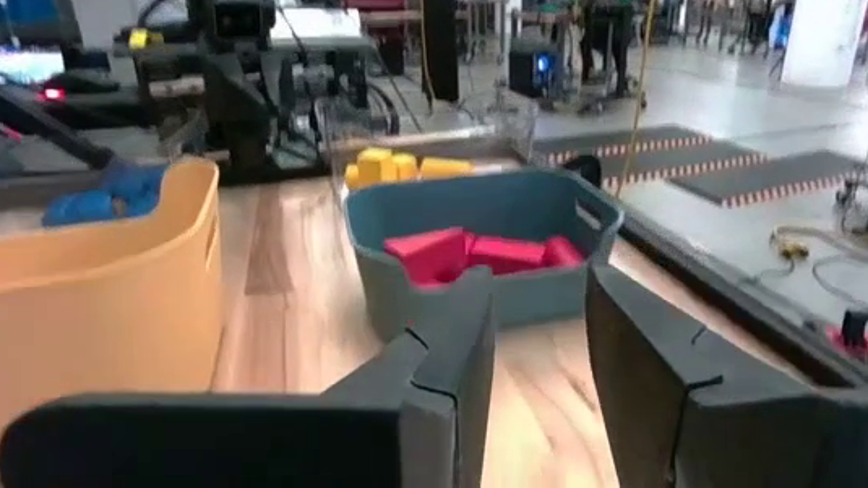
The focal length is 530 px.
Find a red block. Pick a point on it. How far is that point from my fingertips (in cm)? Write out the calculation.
Where the fingertips would meet: pixel (533, 291), depth ≈ 10.9 cm
Red block: pixel (510, 255), depth ≈ 43.5 cm
Ahead = object depth - fingertip depth = 43.5 - 10.9 = 32.6 cm
Right of the fingertips ≈ 1.2 cm
Down from the fingertips ≈ 2.6 cm
Straight-line distance = √(ahead² + right² + down²) = √(32.6² + 1.2² + 2.6²) = 32.7 cm
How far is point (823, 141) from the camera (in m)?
3.88
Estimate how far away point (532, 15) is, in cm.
511.3
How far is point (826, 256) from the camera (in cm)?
229.1
